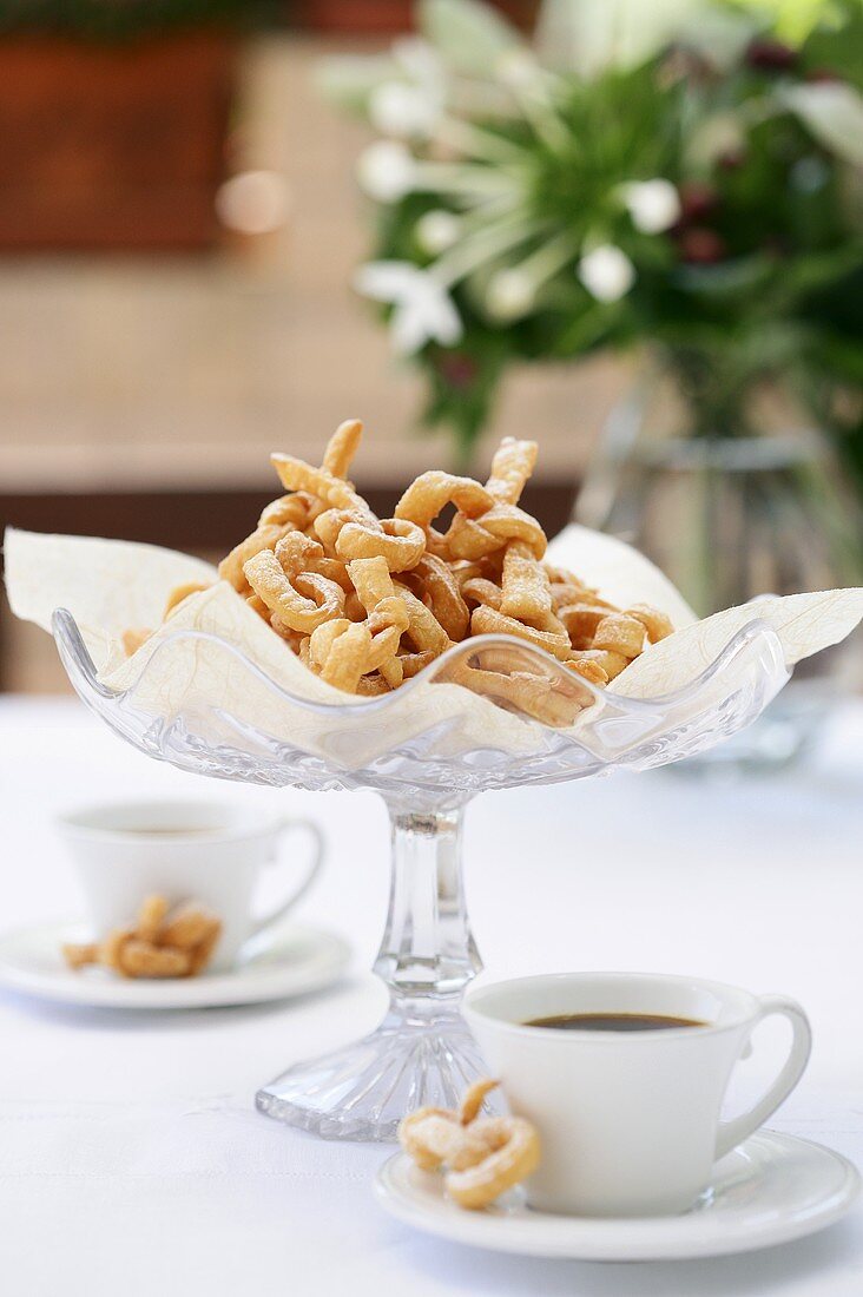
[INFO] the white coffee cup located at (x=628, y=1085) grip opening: 8.5cm.
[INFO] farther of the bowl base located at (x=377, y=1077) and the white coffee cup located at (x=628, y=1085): The bowl base.
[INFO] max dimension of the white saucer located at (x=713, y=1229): 13.2cm.
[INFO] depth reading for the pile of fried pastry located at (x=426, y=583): 92.5cm.
